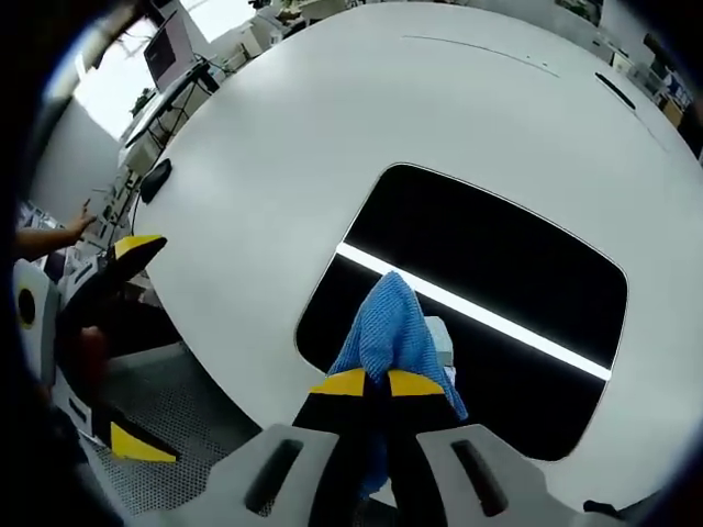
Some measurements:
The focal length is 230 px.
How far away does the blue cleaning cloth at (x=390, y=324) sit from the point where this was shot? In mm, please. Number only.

107

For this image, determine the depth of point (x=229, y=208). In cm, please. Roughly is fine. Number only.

21

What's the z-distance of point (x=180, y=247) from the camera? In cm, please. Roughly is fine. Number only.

22

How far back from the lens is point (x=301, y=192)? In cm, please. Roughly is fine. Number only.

19

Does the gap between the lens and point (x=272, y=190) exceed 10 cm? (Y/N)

Y

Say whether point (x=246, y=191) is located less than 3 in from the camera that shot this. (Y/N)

N

